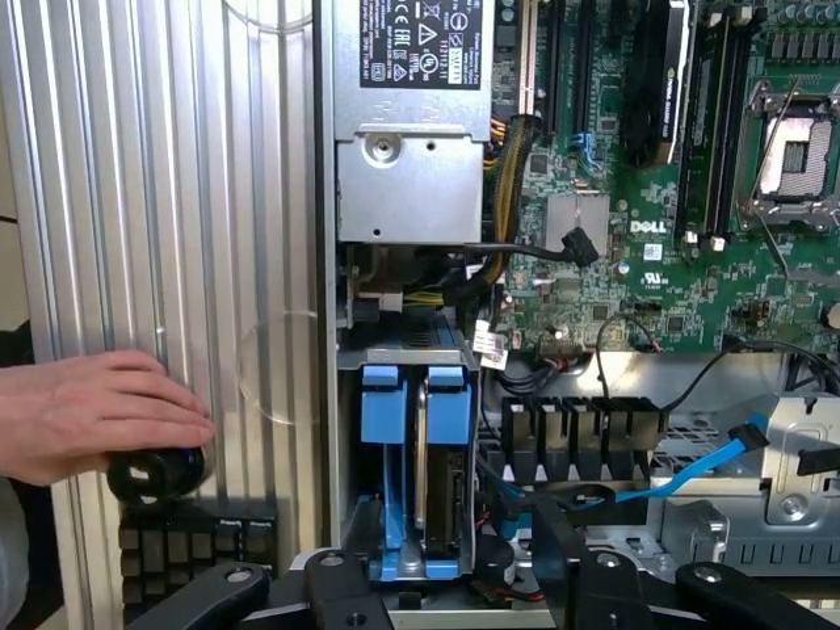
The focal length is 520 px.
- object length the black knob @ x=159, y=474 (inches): 2.8
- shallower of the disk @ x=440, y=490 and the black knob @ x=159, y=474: disk
